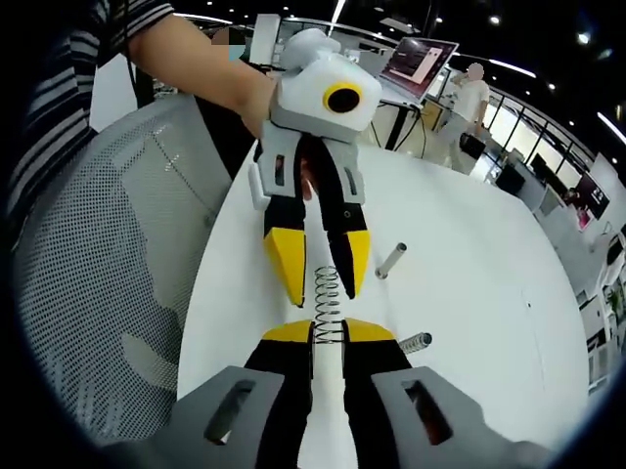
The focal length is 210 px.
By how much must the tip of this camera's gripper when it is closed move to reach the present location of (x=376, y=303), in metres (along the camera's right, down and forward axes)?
(0.058, 0.020, 0.095)

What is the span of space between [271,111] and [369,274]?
206mm

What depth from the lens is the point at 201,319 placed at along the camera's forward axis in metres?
0.168

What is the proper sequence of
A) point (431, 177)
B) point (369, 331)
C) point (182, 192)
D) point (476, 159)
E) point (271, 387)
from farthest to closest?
point (476, 159) → point (431, 177) → point (182, 192) → point (369, 331) → point (271, 387)

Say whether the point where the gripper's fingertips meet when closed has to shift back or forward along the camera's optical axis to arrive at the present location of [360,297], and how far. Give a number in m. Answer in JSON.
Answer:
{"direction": "forward", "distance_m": 0.097}

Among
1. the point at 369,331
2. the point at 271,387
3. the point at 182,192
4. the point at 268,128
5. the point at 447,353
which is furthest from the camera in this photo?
the point at 182,192

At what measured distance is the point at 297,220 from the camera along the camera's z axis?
129 mm

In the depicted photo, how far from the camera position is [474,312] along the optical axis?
0.748 ft

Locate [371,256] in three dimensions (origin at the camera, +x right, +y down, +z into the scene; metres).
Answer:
(0.065, 0.033, 0.267)

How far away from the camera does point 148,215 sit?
168 millimetres

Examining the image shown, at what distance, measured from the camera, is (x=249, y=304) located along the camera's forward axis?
19.3 centimetres

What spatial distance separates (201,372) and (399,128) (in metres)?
0.925

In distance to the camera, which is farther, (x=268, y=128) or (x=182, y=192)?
(x=182, y=192)

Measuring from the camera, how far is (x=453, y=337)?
199 millimetres

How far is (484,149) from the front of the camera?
11.592ft

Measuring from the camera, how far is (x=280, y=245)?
0.391 feet

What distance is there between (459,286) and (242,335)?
0.298 metres

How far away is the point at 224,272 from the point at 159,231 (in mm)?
93

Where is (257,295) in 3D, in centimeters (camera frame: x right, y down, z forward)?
(-6.7, 6.7, 20.2)

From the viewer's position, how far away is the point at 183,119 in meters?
0.206

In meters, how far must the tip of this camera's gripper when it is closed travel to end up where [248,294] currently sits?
0.110

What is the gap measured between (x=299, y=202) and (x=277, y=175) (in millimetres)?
25

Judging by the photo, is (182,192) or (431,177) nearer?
(182,192)

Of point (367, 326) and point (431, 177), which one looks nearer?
point (367, 326)

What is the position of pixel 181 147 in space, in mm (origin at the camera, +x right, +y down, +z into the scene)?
(-188, -114, 214)

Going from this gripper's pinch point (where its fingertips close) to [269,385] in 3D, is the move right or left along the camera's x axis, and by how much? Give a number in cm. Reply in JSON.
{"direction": "left", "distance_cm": 2.0}

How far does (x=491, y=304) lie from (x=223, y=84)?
48.7 centimetres
